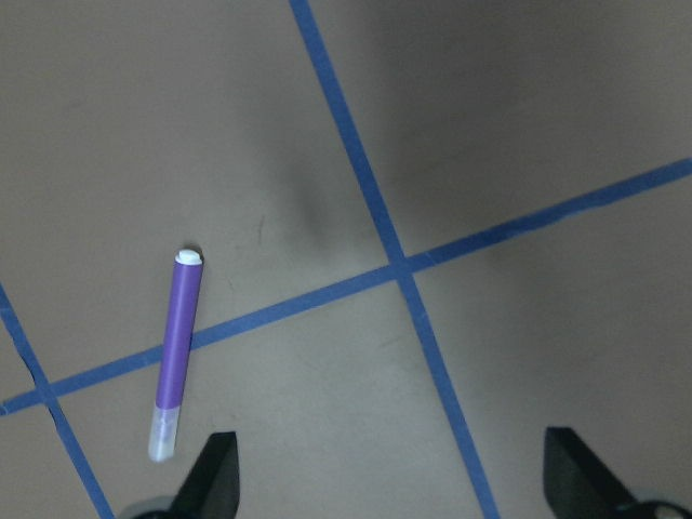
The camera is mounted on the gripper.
| the purple pen at (188, 262) side relative to gripper (left/right) | Left |
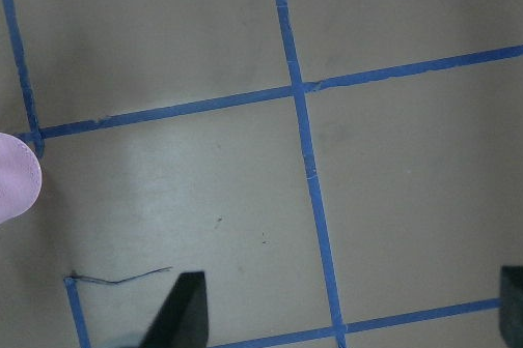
| the pink cup at (11, 176) side relative to gripper (left/right) | Left |
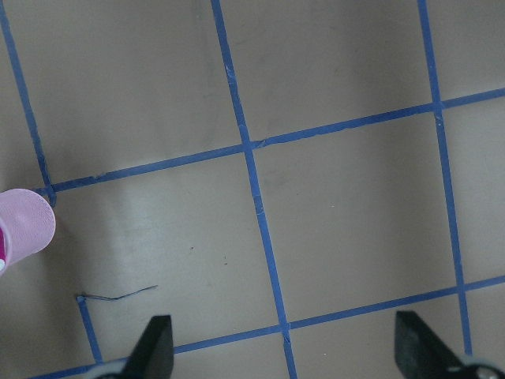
| the pink cup at (27, 216) side relative to gripper (left/right) | Left |
